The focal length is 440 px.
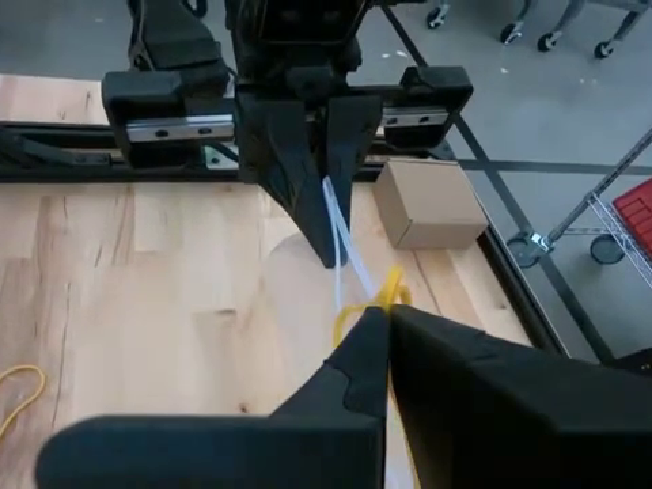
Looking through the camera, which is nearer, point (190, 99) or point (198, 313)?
point (190, 99)

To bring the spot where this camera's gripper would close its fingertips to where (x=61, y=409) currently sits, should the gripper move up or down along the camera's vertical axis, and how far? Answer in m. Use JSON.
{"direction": "down", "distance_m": 0.107}

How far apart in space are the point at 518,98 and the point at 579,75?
2.570ft

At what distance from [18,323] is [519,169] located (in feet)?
6.696

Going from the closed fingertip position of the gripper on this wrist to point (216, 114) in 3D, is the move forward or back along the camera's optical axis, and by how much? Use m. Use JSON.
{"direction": "forward", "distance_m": 0.117}

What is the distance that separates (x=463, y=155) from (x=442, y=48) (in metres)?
0.998

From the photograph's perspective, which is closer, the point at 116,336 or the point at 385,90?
the point at 385,90

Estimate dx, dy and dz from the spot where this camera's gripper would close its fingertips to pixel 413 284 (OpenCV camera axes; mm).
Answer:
(85, 26, 389)

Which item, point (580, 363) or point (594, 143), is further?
point (594, 143)

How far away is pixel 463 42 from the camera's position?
8.903ft

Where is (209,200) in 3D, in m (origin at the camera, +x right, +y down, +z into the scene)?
(-0.130, -0.050, 0.504)

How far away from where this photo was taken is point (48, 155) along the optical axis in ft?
1.482

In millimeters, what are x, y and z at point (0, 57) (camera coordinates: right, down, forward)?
(-1192, -686, 1657)

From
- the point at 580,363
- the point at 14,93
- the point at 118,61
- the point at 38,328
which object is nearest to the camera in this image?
the point at 580,363

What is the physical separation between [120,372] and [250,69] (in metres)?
0.276

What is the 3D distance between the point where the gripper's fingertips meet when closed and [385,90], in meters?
0.163

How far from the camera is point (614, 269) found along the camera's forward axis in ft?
5.504

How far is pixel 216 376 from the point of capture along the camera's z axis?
0.383 metres

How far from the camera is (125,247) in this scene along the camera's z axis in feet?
1.449

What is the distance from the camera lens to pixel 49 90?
557 mm

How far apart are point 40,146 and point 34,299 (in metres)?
0.162

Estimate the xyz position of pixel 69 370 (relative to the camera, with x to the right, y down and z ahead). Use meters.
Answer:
(-0.206, 0.101, 0.360)

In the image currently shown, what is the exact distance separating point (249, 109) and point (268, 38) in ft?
0.138

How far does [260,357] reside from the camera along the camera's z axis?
1.321 ft

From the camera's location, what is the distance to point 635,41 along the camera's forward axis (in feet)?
11.485

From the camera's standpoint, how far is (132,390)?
14.20 inches

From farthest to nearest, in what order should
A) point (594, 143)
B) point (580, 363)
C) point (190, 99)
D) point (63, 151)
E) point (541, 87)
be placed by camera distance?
1. point (541, 87)
2. point (594, 143)
3. point (63, 151)
4. point (190, 99)
5. point (580, 363)
